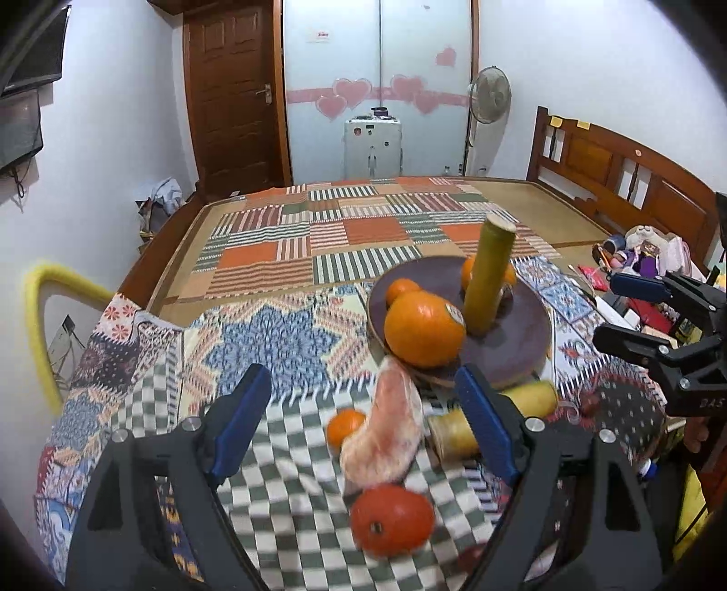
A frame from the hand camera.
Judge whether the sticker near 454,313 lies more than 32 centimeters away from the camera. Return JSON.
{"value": false}

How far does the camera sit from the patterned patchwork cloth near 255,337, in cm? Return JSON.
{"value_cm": 28}

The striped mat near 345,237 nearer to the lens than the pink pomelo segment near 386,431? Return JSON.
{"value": false}

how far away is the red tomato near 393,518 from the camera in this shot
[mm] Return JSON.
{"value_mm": 111}

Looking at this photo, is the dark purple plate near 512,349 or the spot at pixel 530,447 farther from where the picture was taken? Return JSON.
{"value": "dark purple plate near 512,349"}

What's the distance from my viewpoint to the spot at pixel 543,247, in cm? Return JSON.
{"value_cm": 80}

